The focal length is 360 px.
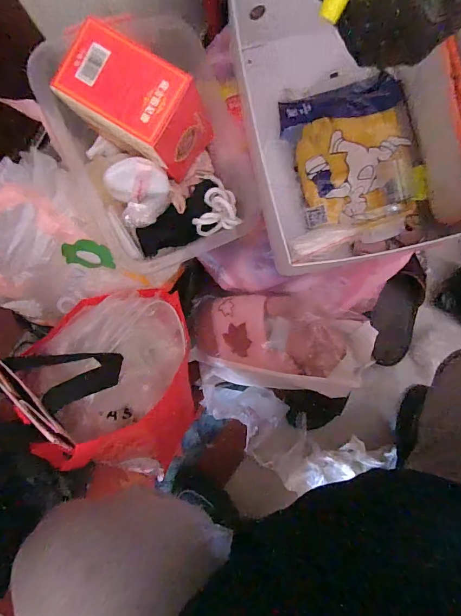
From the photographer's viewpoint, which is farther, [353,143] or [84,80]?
[353,143]

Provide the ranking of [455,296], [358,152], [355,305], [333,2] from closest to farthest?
[333,2]
[358,152]
[355,305]
[455,296]

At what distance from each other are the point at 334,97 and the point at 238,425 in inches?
19.91

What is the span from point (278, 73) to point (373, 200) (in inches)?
7.36

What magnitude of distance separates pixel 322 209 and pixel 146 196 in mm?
200

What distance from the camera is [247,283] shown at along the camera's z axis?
52.3cm

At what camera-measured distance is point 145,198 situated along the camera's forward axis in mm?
403

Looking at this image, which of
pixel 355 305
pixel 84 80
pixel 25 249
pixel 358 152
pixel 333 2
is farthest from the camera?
pixel 355 305

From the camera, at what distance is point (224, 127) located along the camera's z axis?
42.9 centimetres

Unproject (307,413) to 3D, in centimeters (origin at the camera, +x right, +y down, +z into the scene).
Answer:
(13.2, 18.1, 61.7)

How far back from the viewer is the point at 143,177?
1.275 ft

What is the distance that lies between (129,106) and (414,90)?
0.311 m

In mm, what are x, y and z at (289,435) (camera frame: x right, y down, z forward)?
(102, 221, 624)

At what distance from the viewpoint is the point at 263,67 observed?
16.74 inches

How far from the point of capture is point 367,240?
41.3cm

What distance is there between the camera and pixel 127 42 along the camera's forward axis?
1.034ft

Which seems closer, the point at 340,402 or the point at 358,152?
the point at 358,152

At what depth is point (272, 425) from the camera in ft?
2.076

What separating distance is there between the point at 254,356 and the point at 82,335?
244 millimetres

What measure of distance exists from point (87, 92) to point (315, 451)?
1.930 feet

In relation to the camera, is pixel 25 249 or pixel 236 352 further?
pixel 236 352

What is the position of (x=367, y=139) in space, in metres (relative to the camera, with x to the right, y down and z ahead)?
(0.154, -0.189, 0.405)

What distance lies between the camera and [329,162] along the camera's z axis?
0.407 metres
